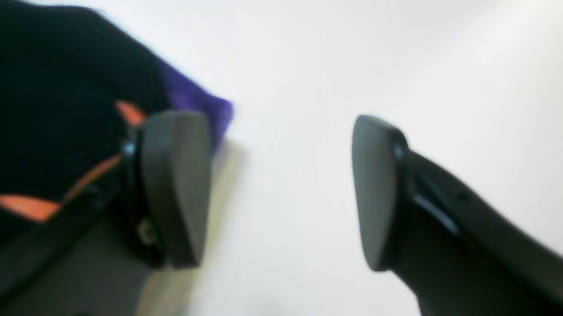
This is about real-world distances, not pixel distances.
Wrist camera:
> Tell me how far it is between the point at (311, 263) and the point at (353, 44).
Approximately 0.135m
> quick check: the point at (532, 206) or the point at (311, 263) closer to cam?
The point at (311, 263)
> Which of the point at (353, 44) and the point at (405, 306) is at the front, depth-wise?
The point at (405, 306)
> Depth reading at the point at (245, 204)?
Approximately 0.192m
